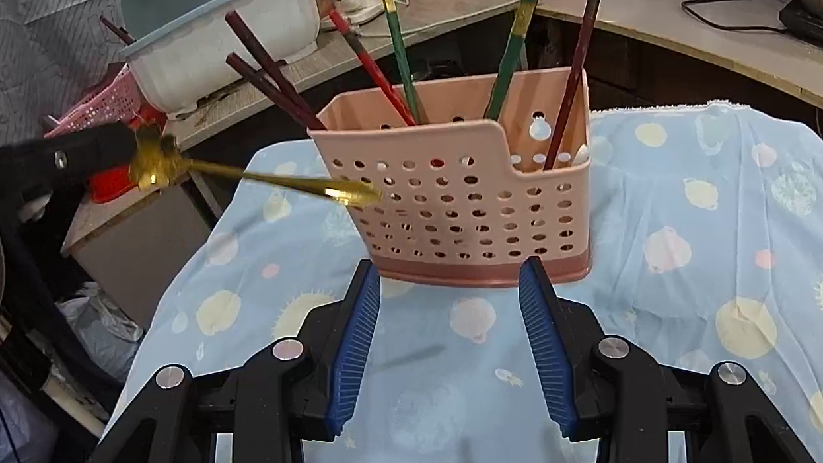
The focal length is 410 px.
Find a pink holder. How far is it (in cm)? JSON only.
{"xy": [470, 204], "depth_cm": 27.0}
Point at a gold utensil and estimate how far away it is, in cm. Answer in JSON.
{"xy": [158, 163], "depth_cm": 14.0}
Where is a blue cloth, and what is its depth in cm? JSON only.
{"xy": [738, 243], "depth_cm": 27.4}
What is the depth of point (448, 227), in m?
0.288
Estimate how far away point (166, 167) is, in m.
0.144
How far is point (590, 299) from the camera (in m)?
0.279
